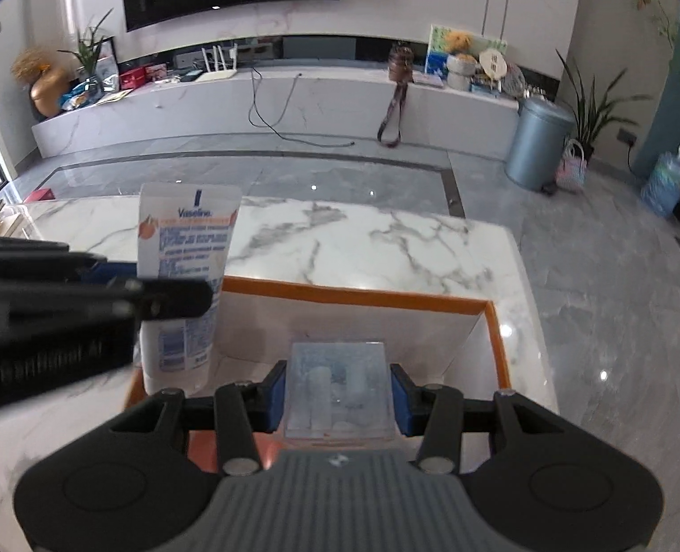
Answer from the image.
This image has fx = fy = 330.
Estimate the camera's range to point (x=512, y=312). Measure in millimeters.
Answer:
approx. 342 millimeters
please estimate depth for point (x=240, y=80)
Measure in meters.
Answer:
approx. 1.338 meters
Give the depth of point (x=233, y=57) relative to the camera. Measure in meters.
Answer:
approx. 1.400 meters
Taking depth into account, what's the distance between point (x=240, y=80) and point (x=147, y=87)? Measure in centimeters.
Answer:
approx. 66.4 centimeters
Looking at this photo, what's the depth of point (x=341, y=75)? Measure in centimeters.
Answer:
approx. 135.3 centimeters
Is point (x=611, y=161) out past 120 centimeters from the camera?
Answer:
yes
